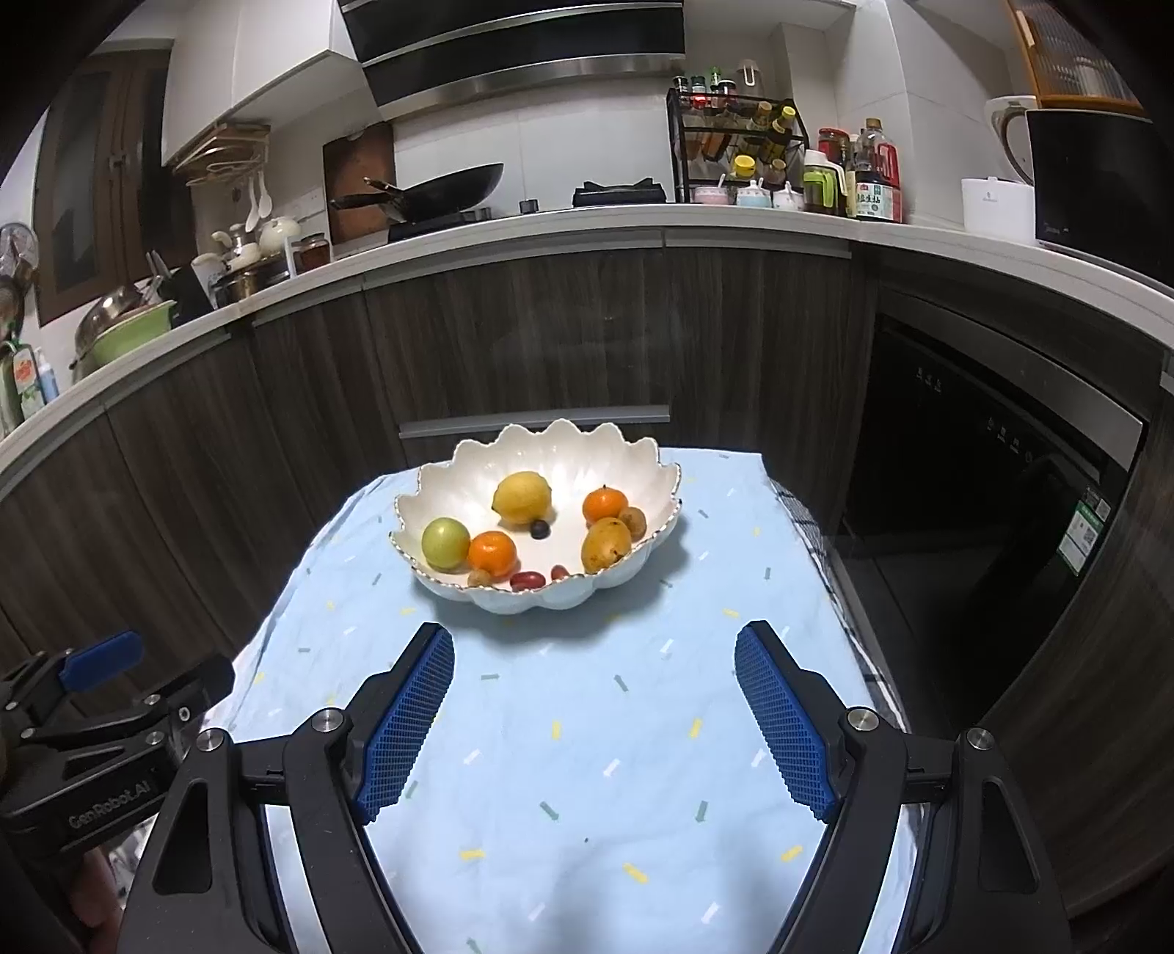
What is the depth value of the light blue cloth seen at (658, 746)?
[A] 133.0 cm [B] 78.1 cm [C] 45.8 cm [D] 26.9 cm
D

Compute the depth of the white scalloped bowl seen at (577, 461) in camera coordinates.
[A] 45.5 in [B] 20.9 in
B

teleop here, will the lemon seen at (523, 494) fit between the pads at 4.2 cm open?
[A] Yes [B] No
B

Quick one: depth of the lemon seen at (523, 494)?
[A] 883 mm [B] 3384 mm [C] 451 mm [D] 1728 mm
C

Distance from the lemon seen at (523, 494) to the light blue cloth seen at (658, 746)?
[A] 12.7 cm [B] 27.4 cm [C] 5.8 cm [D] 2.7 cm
B

